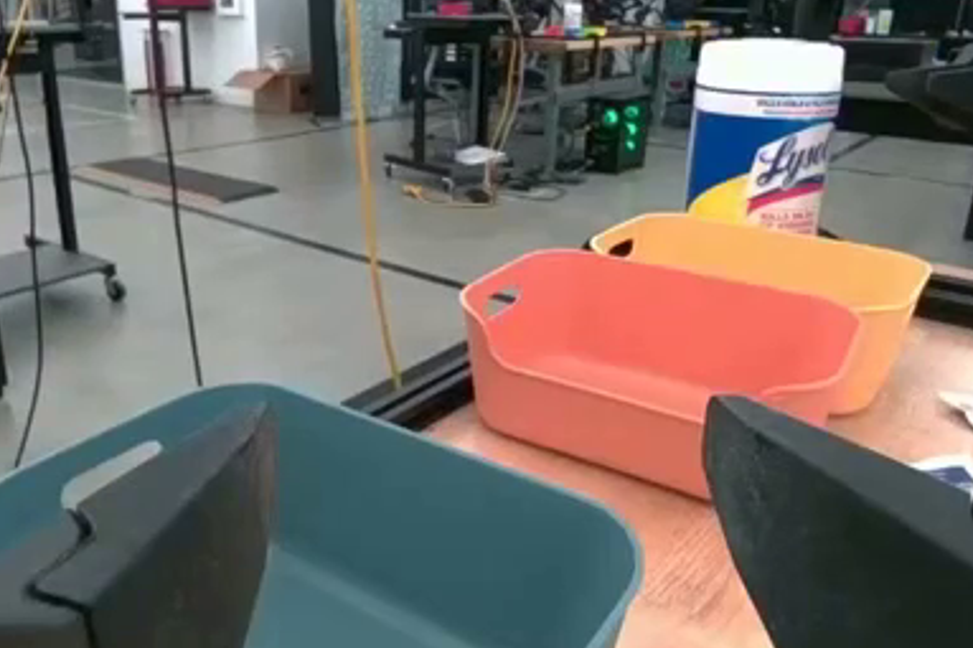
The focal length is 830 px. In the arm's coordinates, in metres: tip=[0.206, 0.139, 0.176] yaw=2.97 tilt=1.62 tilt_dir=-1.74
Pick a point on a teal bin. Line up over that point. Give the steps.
Teal bin: at (351, 555)
Going straight down, the gripper lands: below the image
Error right in the image ≈ -0.032 m
Error up in the image ≈ 0.198 m
Image right, in the arm's axes = (cos(yaw), sin(yaw)) = (cos(2.97), sin(2.97)) = (-0.985, 0.171)
Image up, in the arm's axes = (-sin(yaw), cos(yaw)) = (-0.171, -0.985)
Move = error right * image right + error up * image up = -0.032 * (-0.985, 0.171) + 0.198 * (-0.171, -0.985) = (-0.002, -0.201) m
New position = tip + move = (0.206, 0.139) + (-0.002, -0.201) = (0.204, -0.062) m
Length of the move = sqrt((-0.002)^2 + (-0.201)^2) = 0.201 m
Lined up before moving (within 0.02 m)? 0.201 >= 0.02, so no
